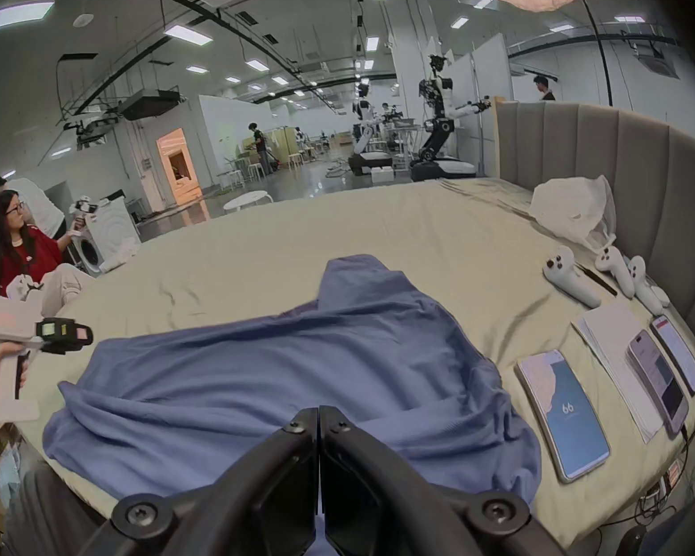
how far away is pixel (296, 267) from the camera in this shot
50.4 cm
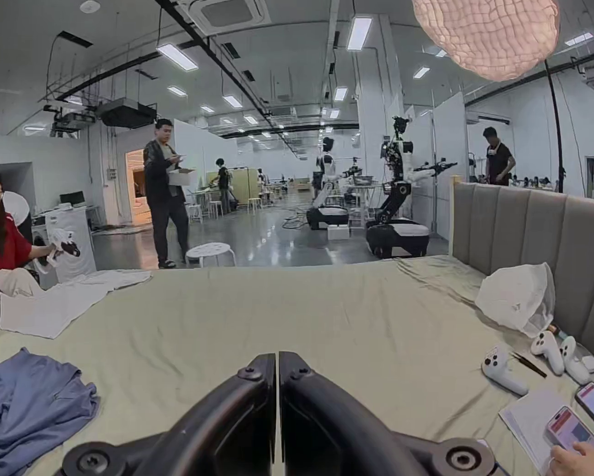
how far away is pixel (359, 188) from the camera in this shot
431.6 cm
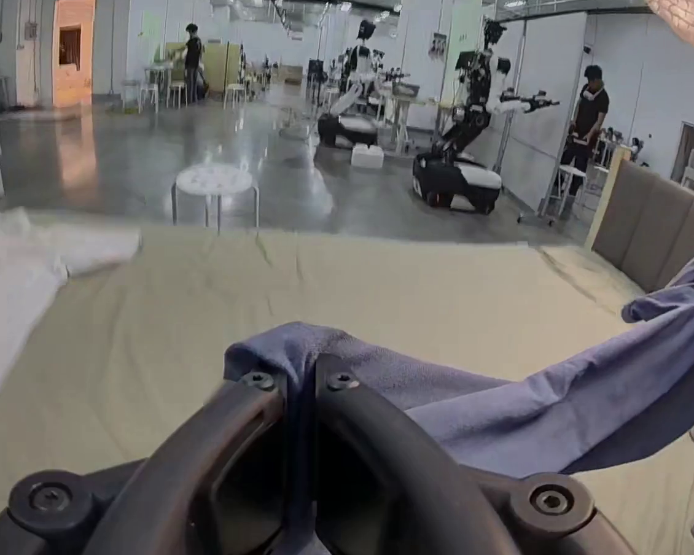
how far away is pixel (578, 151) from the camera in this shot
320.7 cm
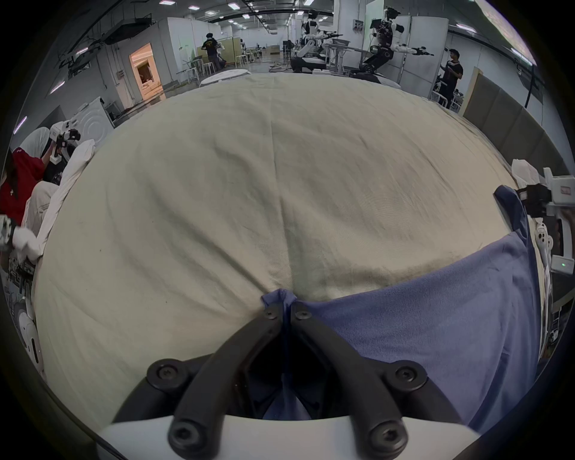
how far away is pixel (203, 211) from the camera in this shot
13.7 cm
